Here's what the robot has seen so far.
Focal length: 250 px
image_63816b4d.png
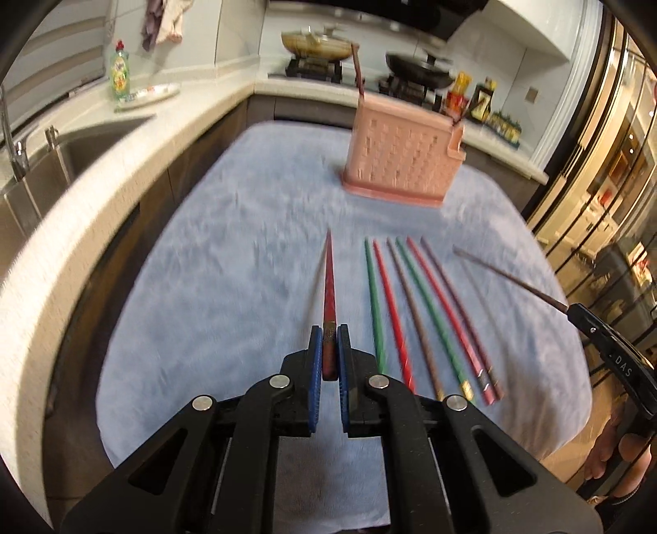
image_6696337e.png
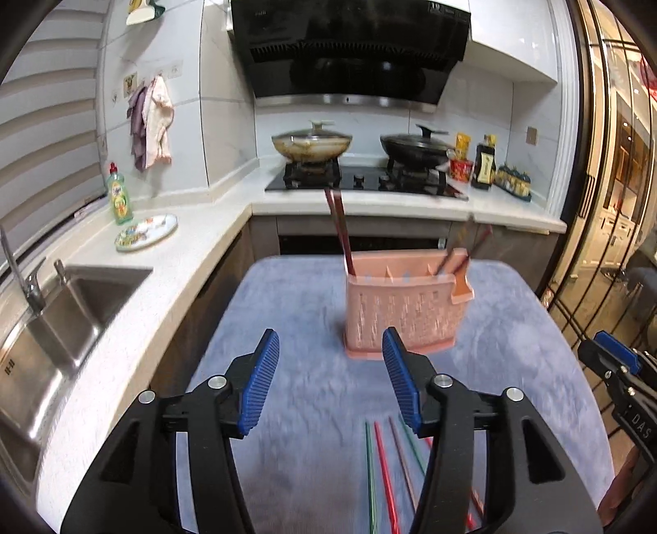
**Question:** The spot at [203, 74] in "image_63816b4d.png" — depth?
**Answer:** 57.3 cm

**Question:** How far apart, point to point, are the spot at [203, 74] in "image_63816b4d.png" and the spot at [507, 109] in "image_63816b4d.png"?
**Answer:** 160.8 cm

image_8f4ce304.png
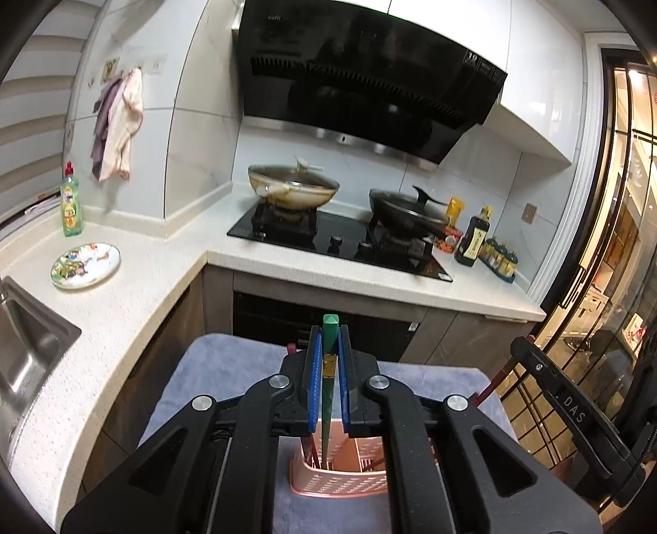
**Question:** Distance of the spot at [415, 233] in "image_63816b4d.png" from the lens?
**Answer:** 35.2 cm

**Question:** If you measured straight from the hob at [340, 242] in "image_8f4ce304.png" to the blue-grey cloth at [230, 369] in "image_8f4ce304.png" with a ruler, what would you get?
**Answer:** 51.6 cm

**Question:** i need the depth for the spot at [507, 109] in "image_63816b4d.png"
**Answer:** 103.1 cm

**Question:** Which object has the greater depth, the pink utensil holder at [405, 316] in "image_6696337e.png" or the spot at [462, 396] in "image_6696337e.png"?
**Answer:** the pink utensil holder at [405, 316] in "image_6696337e.png"

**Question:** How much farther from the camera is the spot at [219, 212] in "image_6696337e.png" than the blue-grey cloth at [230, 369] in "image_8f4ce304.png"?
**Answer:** 28.5 cm

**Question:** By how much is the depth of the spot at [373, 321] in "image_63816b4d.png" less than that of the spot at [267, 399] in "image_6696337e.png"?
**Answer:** 5.7 cm

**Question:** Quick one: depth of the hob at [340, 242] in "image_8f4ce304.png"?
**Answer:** 79.6 cm

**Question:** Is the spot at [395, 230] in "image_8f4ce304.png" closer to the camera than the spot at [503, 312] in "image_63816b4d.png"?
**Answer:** no

